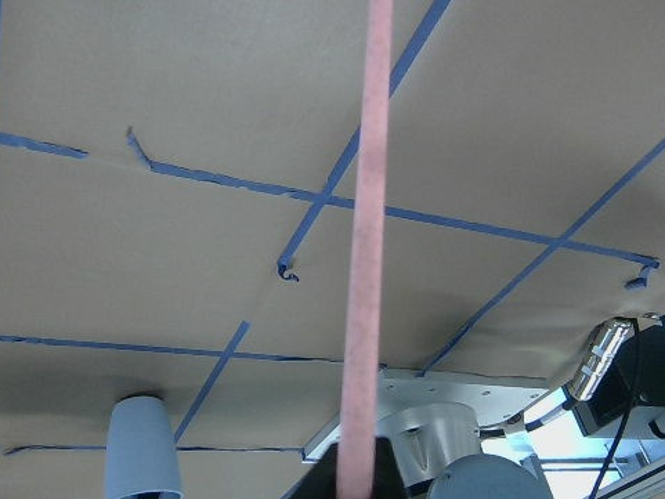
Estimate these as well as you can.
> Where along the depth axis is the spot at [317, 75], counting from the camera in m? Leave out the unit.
0.41
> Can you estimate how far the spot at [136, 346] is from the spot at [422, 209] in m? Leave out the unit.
0.31
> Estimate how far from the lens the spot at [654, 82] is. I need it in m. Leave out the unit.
0.47
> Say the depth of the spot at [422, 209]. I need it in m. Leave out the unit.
0.53
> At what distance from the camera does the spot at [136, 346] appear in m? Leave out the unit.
0.62
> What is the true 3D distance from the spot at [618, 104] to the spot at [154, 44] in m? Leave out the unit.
0.33
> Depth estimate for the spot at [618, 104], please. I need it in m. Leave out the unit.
0.48
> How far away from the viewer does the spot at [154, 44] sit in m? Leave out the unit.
0.37
